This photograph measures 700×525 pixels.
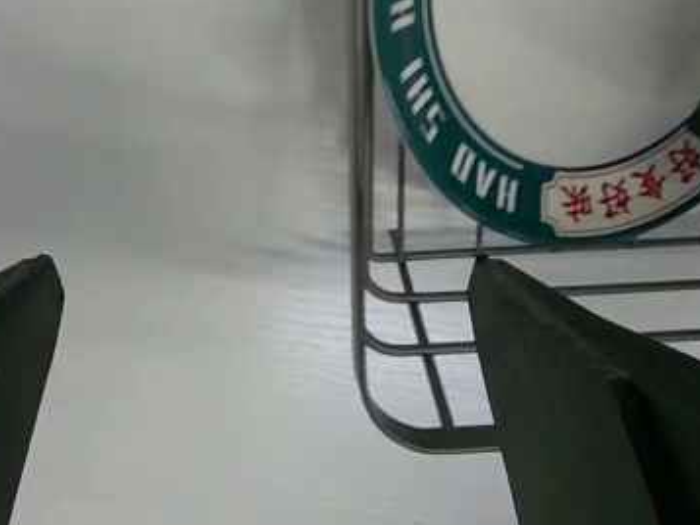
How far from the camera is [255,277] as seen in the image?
299 millimetres

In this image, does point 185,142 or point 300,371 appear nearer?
point 185,142

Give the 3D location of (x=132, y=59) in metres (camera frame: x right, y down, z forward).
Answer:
(-0.077, -0.072, 0.262)

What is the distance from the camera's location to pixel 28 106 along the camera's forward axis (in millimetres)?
262

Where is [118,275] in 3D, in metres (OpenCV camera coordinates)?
(-0.088, 0.005, 0.289)

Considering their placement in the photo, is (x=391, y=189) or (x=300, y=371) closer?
(x=391, y=189)

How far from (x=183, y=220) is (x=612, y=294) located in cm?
17.5

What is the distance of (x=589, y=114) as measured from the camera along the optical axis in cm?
27.1

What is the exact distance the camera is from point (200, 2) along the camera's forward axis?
0.259m

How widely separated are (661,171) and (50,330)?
8.49 inches

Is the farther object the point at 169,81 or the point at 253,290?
the point at 253,290

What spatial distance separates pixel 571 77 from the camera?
0.267m

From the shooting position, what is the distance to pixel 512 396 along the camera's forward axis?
0.426 ft

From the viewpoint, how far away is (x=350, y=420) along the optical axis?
32.8 cm

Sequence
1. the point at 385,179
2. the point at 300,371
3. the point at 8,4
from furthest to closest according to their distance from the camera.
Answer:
the point at 300,371, the point at 385,179, the point at 8,4

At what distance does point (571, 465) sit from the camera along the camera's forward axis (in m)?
0.105

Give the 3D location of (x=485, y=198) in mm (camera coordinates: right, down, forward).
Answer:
(42, -20, 244)

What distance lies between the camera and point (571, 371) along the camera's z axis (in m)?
0.103

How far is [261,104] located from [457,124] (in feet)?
0.240

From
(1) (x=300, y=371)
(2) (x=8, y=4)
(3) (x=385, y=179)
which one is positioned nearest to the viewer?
(2) (x=8, y=4)

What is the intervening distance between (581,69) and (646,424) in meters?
0.208

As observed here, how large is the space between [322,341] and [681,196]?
0.471 feet

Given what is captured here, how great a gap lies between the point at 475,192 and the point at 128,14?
0.440 feet
